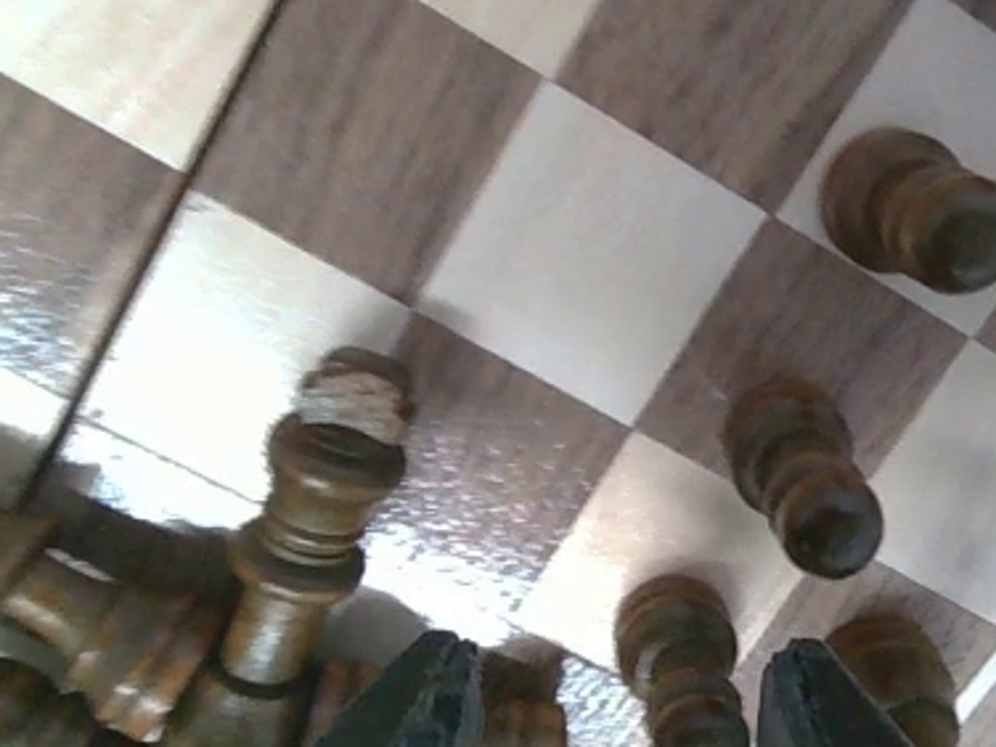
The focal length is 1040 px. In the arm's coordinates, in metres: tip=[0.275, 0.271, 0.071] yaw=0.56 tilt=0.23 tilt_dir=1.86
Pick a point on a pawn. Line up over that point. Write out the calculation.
Pawn: at (676, 645)
Spot straight below the gripper: (617, 513)
Offset right in the image: about 0.007 m
Offset up in the image: about -0.013 m
Image right, in the arm's axes = (cos(yaw), sin(yaw)) = (cos(0.56), sin(0.56)) = (0.847, 0.531)
Image up, in the arm's axes = (-sin(yaw), cos(yaw)) = (-0.531, 0.847)
Move = offset right * image right + offset up * image up = 0.007 * (0.847, 0.531) + (-0.013) * (-0.531, 0.847) = (0.013, -0.007) m
New position = tip + move = (0.275, 0.271) + (0.013, -0.007) = (0.288, 0.264) m
Distance to move = sqrt(0.013^2 + (-0.007)^2) = 0.015 m
Lined up to begin with (within 0.02 m)? 0.015 < 0.02, so yes
